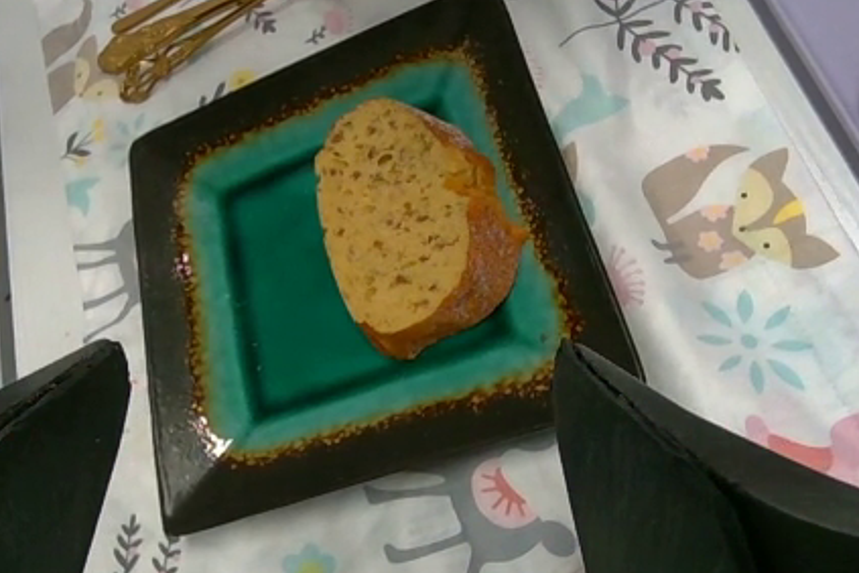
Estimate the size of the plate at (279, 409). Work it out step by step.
Physical size ≈ 20.7 cm
Edge pixels: (147, 342), (569, 183)
Size in the image = sqrt((569 - 147)^2 + (342 - 183)^2) = 451 px
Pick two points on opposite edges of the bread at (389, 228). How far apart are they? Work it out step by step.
Physical size ≈ 7.9 cm
Edge pixels: (329, 259), (495, 176)
Size in the image = sqrt((495 - 329)^2 + (259 - 176)^2) = 186 px
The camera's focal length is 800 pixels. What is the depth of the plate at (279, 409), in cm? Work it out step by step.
Depth = focal length * physical size / size in the image = 800 * 20.7 / 451 = 36.7 cm
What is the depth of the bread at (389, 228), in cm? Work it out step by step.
Depth = focal length * physical size / size in the image = 800 * 7.9 / 186 = 34.0 cm
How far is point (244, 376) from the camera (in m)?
0.363
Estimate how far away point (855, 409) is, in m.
0.273
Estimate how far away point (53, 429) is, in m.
0.115
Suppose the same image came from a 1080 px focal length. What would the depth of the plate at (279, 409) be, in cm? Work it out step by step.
Depth = focal length * physical size / size in the image = 1080 * 20.7 / 451 = 49.6 cm
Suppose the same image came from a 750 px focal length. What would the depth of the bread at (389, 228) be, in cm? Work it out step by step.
Depth = focal length * physical size / size in the image = 750 * 7.9 / 186 = 31.9 cm
